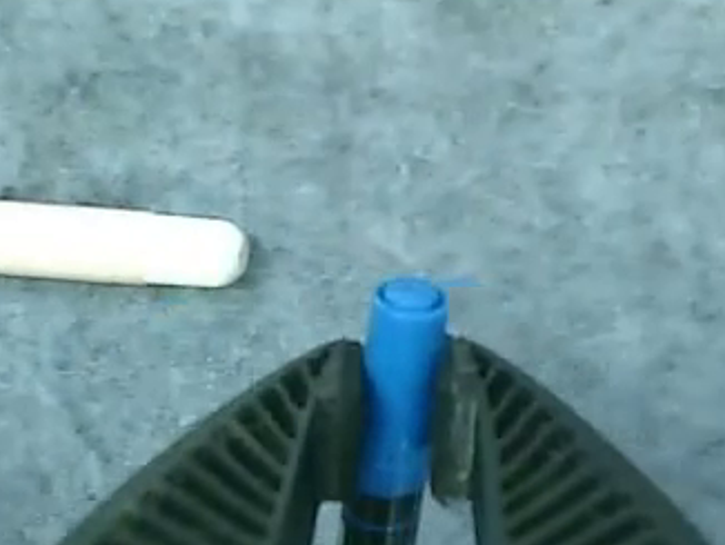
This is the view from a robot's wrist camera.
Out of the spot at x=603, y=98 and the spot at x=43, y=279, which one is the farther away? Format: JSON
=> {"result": "spot at x=43, y=279"}
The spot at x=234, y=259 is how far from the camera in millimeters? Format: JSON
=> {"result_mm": 169}
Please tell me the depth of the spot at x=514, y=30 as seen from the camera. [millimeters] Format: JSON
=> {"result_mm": 153}
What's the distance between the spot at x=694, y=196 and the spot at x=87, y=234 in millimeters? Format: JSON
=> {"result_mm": 100}
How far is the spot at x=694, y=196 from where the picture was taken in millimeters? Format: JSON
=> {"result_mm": 161}
